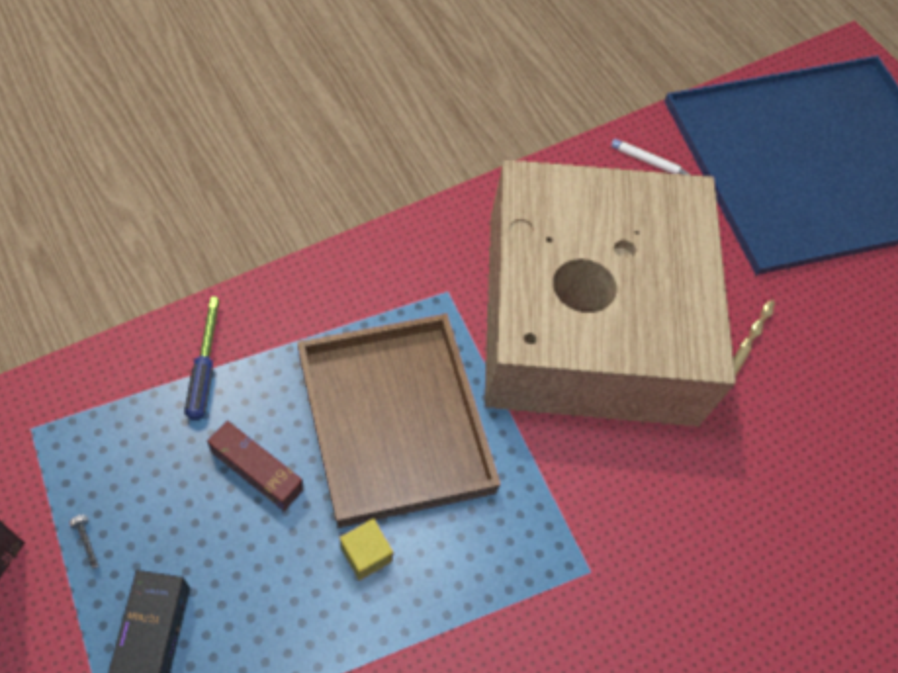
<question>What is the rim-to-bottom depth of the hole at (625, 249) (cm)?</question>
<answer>1</answer>
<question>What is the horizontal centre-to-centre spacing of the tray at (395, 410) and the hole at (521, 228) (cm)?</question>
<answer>17</answer>
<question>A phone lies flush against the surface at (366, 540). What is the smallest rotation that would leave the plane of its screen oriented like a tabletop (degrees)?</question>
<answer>0</answer>
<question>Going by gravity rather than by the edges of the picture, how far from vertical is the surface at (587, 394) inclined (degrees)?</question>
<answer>0</answer>
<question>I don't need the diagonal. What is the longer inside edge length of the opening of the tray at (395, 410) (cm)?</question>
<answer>15</answer>
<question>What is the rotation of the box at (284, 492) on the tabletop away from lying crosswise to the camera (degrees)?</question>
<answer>37</answer>
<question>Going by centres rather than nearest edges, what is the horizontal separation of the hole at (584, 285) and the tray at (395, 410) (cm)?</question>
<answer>17</answer>
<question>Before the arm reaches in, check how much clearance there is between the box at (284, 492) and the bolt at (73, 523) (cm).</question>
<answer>11</answer>
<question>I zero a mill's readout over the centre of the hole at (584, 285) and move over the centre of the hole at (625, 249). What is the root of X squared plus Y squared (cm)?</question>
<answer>5</answer>
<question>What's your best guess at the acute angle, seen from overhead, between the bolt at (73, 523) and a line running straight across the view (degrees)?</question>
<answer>61</answer>
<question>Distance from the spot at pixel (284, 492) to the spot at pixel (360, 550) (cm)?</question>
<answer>8</answer>
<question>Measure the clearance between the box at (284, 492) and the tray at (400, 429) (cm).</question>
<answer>2</answer>
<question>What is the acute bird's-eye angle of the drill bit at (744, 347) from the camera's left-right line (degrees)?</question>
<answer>57</answer>
